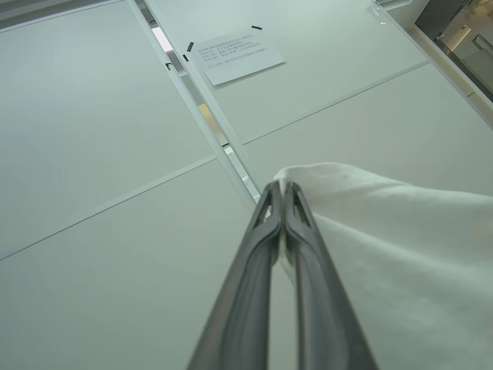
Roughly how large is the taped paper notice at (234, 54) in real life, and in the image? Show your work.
Real size ~ 24.5 cm
Edge pixels: (197, 67), (271, 43)
Size in pixels = sqrt((271 - 197)**2 + (67 - 43)**2) = 78 px
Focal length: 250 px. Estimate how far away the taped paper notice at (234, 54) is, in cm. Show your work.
Distance from the camera = focal length * real size / size in pixels = 250 * 24.5 / 78 = 78.5 cm
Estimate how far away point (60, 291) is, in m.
0.481
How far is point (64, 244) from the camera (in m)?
0.512
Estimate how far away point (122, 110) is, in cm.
61.8
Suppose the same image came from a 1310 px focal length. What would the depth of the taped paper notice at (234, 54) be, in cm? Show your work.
Distance from the camera = focal length * real size / size in pixels = 1310 * 24.5 / 78 = 411.5 cm
